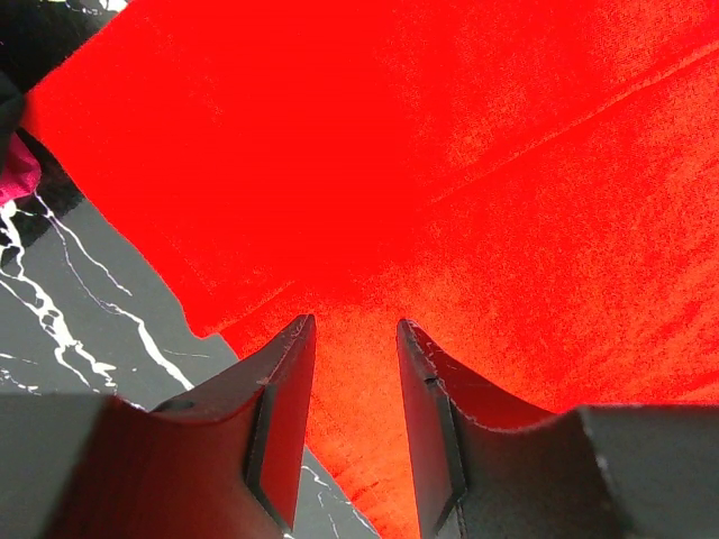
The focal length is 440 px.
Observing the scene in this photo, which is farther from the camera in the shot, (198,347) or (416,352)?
(198,347)

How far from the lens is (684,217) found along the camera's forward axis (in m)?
0.152

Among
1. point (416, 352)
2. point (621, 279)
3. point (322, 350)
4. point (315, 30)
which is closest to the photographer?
point (416, 352)

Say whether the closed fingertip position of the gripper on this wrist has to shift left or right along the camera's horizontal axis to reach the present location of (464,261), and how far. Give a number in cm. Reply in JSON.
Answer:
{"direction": "right", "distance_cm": 4.2}

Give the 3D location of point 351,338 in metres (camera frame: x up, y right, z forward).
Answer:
(-0.029, -0.004, 0.194)

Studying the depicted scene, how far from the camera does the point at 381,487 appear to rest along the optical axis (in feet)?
0.759

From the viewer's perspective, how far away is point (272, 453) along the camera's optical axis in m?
0.083

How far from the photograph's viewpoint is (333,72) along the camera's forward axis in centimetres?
14.6

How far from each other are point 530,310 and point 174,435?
0.159 meters

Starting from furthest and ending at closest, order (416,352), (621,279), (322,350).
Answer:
(322,350), (621,279), (416,352)

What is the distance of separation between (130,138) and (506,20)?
0.135 metres

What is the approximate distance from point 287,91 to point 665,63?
0.395 feet

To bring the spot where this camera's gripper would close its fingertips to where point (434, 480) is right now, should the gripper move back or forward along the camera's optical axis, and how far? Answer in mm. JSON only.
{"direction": "back", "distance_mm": 66}

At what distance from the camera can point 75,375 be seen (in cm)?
23.2

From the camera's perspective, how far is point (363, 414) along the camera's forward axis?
0.696 feet

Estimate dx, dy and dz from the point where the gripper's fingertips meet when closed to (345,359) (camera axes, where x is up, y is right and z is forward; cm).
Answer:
(-2.0, -0.5, 5.0)

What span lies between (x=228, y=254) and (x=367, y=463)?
0.423 ft

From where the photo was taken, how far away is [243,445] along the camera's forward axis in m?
0.063

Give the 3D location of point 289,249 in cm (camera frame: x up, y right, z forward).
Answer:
(1.0, -2.9, 17.7)

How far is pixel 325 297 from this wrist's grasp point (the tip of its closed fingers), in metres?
0.041

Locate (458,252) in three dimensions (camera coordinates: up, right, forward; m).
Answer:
(0.008, 0.038, 0.170)

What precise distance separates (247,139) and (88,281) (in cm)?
11.1

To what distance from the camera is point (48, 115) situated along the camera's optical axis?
155 mm

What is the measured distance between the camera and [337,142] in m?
0.156

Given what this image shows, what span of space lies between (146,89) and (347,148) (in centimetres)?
7.4

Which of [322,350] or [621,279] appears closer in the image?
[621,279]

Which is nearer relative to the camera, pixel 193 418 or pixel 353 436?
pixel 193 418
